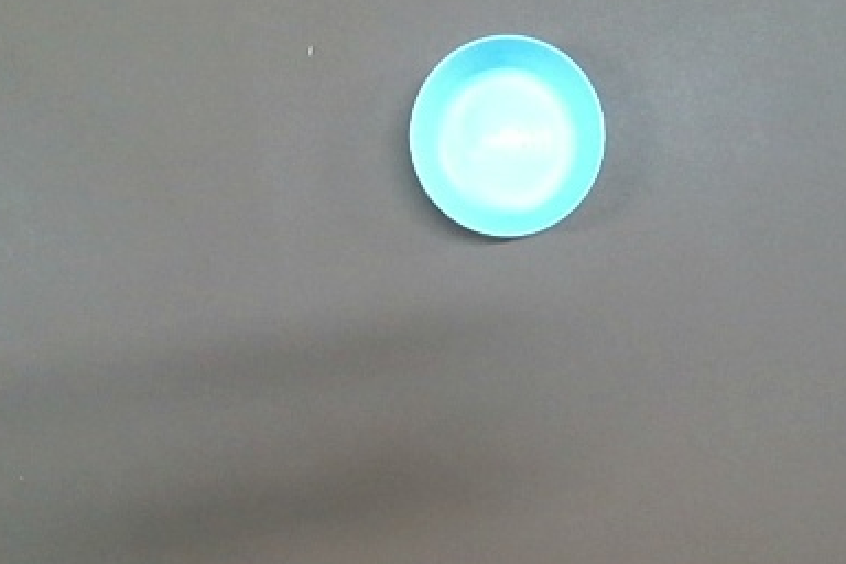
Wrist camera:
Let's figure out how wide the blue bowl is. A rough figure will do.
Approx. 12cm.
